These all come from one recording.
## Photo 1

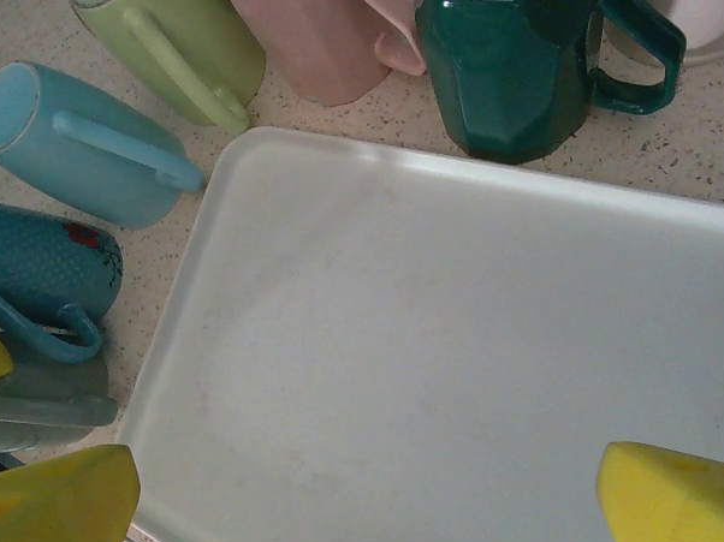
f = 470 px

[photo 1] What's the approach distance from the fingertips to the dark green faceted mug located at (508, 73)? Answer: Along the tool axis, the dark green faceted mug located at (508, 73) sits beyond the tool tip by 5.7 in.
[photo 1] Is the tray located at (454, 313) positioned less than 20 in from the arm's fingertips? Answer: Yes
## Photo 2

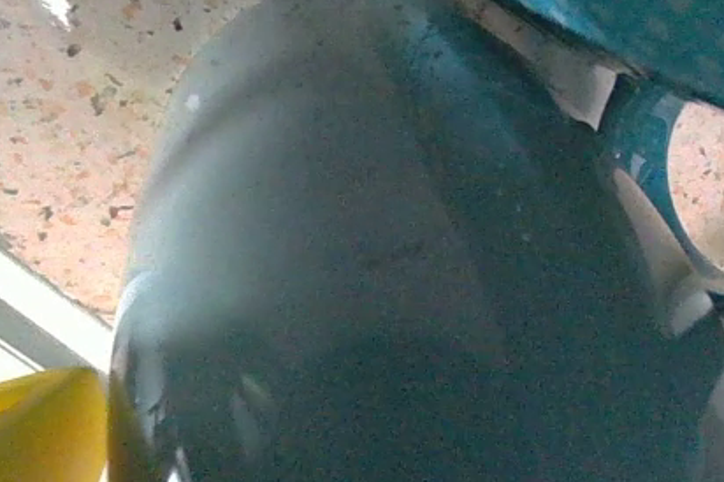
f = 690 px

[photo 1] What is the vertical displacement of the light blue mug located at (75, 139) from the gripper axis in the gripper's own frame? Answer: Looking through the wrist camera, the vertical separation between the gripper's forward line and the light blue mug located at (75, 139) is 1.3 in up.
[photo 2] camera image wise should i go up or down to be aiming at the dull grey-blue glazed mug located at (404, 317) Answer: To aim directly at the dull grey-blue glazed mug located at (404, 317), the end effector must shift, in its own camera frame, up.
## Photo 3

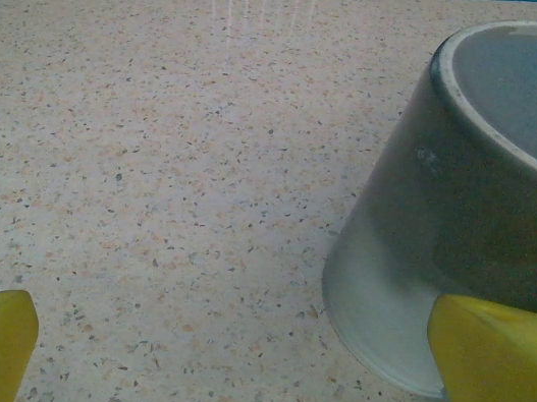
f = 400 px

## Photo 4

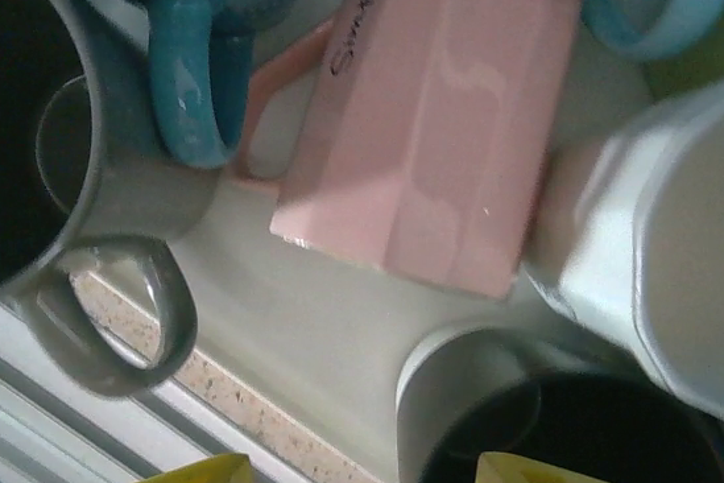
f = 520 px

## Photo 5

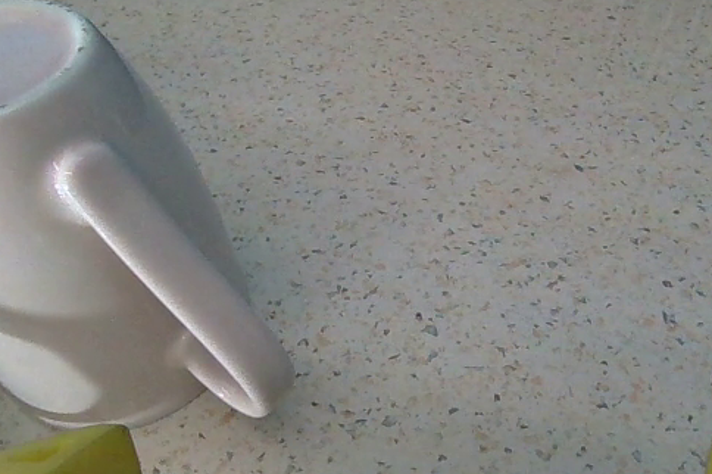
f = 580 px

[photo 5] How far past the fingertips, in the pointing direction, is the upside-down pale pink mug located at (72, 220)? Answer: The upside-down pale pink mug located at (72, 220) lies ahead of the gripper tips, along the gripper axis, by 1.7 in.
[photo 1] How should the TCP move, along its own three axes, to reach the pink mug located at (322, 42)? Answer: The arm brings its fingertips to the pink mug located at (322, 42) by translating the gripper 0.9 in left, 3.2 in up and 8.8 in forward.
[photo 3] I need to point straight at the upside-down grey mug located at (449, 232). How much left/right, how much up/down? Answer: The in-plane displacement between the gripper axis and the upside-down grey mug located at (449, 232) amounts to 2.1 in right and 0.6 in up.
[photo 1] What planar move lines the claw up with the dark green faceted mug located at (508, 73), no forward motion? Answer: The alignment correction needed for the dark green faceted mug located at (508, 73) in the gripper frame is 2.3 in right and 2.7 in up.
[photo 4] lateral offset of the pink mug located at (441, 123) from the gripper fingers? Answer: Laterally, the pink mug located at (441, 123) lies away from the gripper tips by 0.8 in right.
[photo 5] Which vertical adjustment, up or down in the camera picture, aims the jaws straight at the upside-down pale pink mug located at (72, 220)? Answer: To point straight at the upside-down pale pink mug located at (72, 220), the robot's hand shifts in its camera picture up.
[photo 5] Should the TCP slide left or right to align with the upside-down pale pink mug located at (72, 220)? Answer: The upside-down pale pink mug located at (72, 220) lies to the gripper's left.
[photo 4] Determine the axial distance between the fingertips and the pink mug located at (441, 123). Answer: Along where the gripper points, the separation between its tips and the pink mug located at (441, 123) is 2.7 in.
